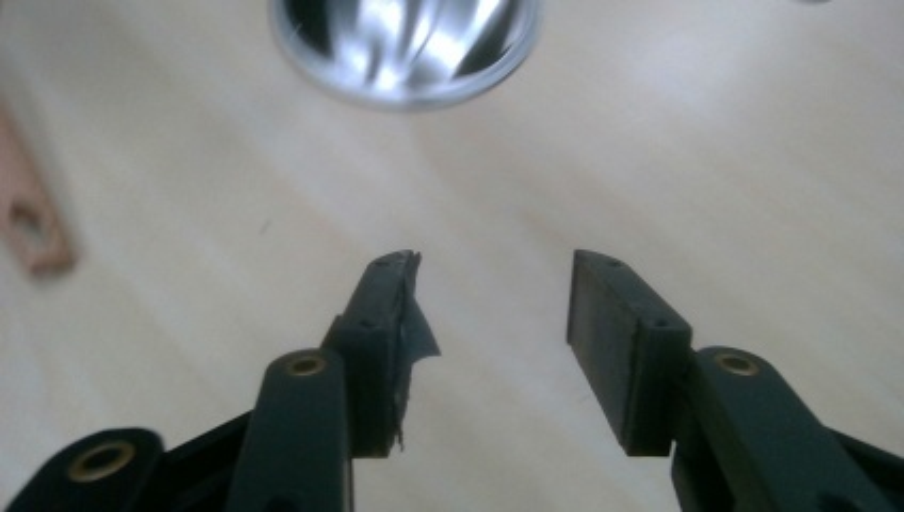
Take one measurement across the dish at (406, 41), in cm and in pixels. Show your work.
Physical size ≈ 12.4 cm
Opposite edges: (288, 55), (525, 55)
Size in pixels = 525 − 288 = 237 px
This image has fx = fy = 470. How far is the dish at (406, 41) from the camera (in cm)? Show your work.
Depth = focal length × physical size ÷ size in pixels = 470 × 12.4 ÷ 237 = 24.6 cm
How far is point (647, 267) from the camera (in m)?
0.214
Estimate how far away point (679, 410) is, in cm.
7.2
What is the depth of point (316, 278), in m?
0.202
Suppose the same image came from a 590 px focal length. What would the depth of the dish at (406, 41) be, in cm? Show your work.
Depth = focal length × physical size ÷ size in pixels = 590 × 12.4 ÷ 237 = 30.9 cm
